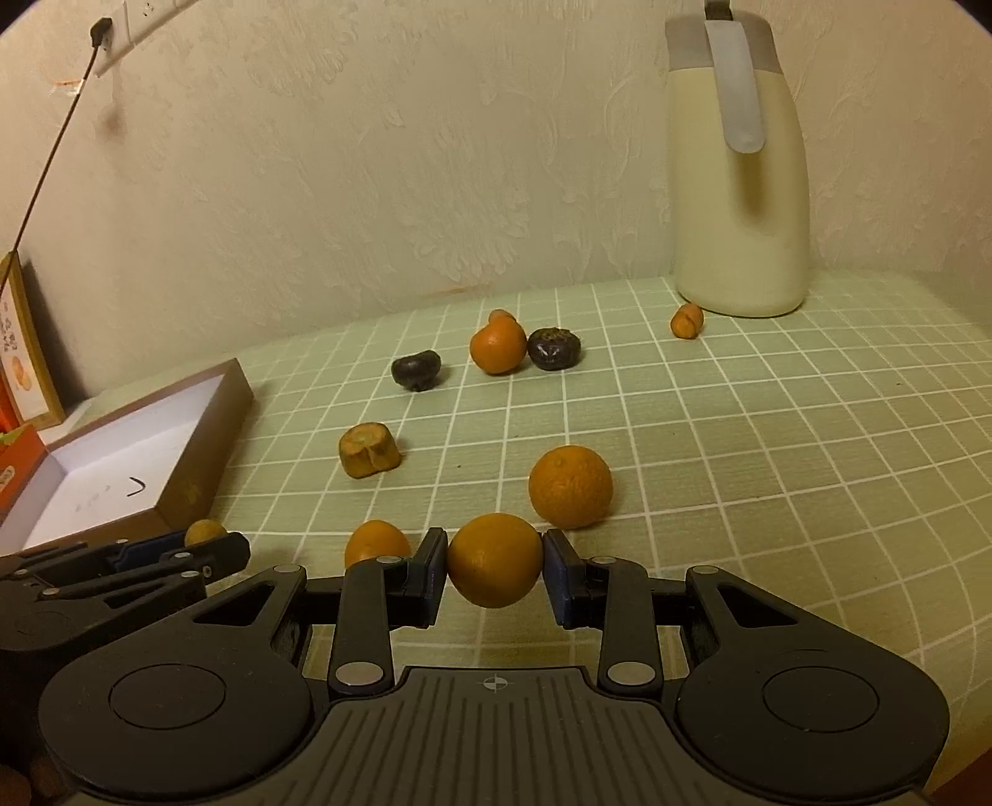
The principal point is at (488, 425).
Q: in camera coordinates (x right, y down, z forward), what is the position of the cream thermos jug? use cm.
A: 18.2, -17.9, 27.6
